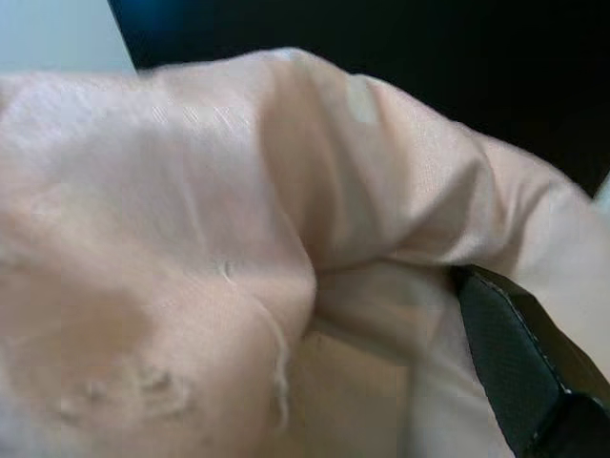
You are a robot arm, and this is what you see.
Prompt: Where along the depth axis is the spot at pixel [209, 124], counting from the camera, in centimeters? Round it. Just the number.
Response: 6

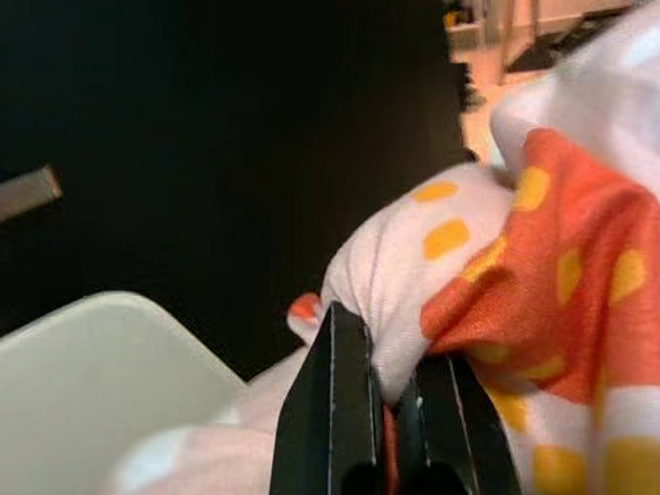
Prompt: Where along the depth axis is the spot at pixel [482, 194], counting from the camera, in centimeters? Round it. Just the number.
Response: 11

